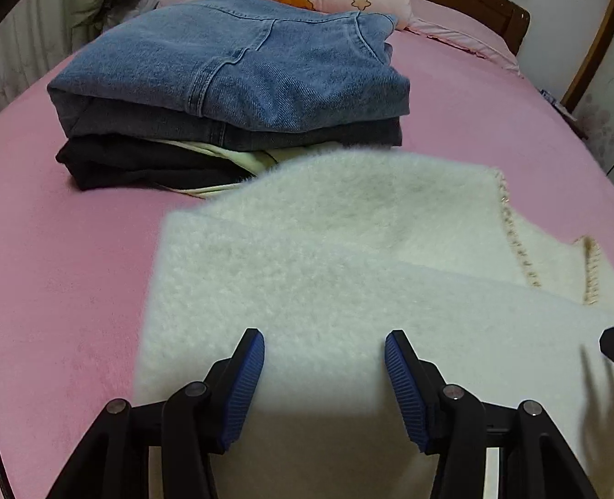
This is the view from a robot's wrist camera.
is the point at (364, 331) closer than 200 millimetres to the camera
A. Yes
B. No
A
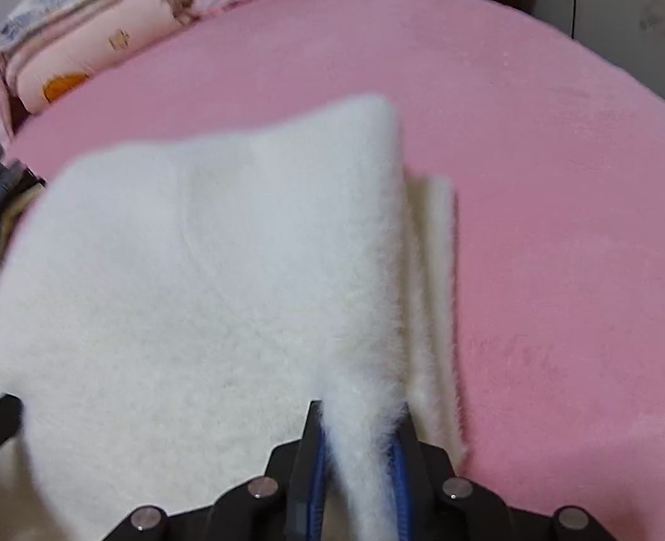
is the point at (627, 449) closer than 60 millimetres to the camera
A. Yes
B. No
B
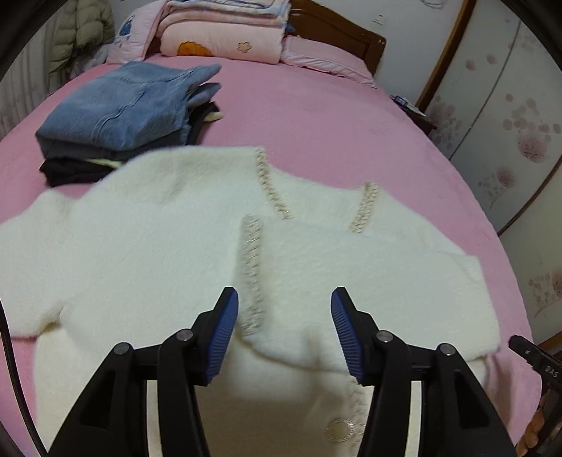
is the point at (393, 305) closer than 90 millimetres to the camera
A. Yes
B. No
B
